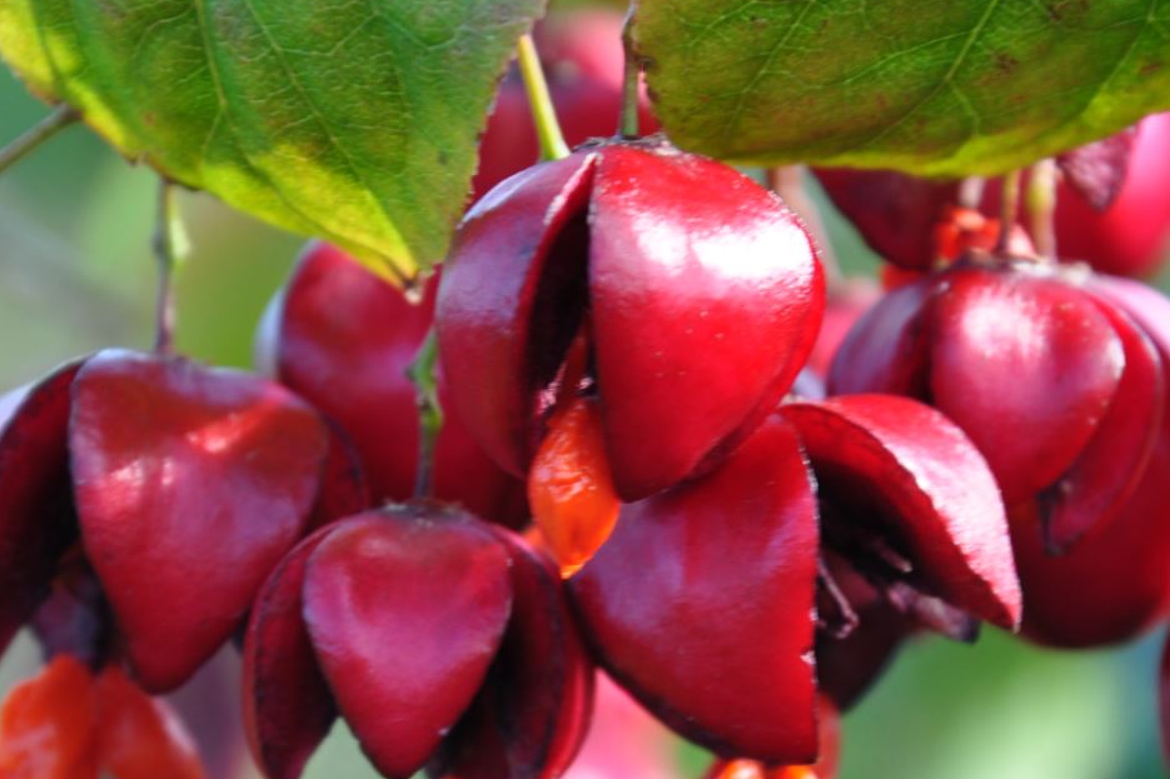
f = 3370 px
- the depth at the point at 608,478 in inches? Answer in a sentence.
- The point at 608,478 lies at roughly 4.0 inches from the camera.
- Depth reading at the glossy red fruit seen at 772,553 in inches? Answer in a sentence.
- The camera's distance to the glossy red fruit seen at 772,553 comes out to 4.0 inches.
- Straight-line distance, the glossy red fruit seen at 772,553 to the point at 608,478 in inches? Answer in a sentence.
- The point at 608,478 lies at a distance from the glossy red fruit seen at 772,553 of about 0.2 inches.
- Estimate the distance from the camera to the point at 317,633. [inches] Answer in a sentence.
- From the viewpoint of this photo, the point at 317,633 is 4.1 inches away.
